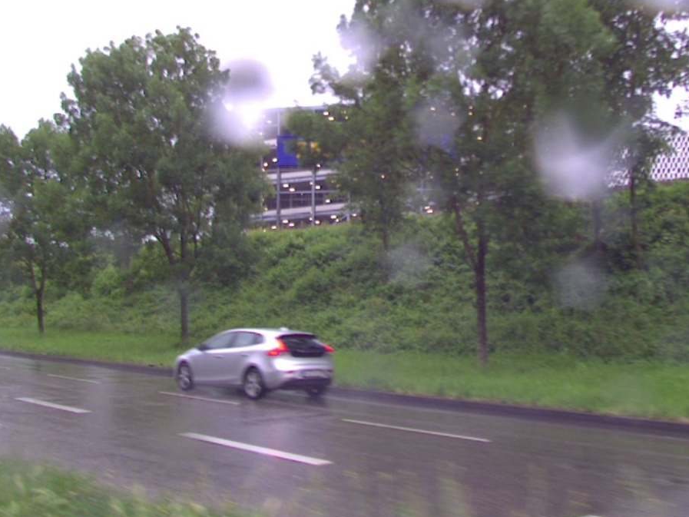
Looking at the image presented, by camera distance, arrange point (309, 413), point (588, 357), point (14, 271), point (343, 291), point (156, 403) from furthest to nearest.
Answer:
point (14, 271), point (343, 291), point (588, 357), point (156, 403), point (309, 413)

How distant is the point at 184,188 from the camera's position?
29433mm

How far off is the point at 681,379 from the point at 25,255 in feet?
114

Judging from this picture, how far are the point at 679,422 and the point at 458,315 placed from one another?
14.7 m

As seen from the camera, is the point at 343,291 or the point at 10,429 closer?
the point at 10,429

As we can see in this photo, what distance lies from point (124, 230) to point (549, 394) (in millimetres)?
18220

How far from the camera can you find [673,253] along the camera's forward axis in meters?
22.9

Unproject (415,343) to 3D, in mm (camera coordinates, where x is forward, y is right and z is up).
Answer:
(24827, 2328, -2684)

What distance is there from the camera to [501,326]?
77.2 ft

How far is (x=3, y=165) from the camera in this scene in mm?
40862

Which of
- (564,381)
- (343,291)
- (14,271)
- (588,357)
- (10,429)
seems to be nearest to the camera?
(10,429)

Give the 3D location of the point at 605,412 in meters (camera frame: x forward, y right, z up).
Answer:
(12.31, 4.30, -2.47)

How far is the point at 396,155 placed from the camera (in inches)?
701

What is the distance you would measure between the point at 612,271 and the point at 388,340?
763cm

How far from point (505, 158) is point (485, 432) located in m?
6.04

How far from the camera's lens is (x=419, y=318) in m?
27.2

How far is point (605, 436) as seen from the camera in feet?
39.9

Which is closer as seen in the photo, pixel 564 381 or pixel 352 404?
pixel 352 404

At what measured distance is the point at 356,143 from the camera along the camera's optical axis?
723 inches

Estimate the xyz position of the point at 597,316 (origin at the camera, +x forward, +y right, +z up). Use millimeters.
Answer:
(20207, 6805, -1524)

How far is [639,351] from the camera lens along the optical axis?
18.5 m

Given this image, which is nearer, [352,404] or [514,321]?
[352,404]

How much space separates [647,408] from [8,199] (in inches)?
1339
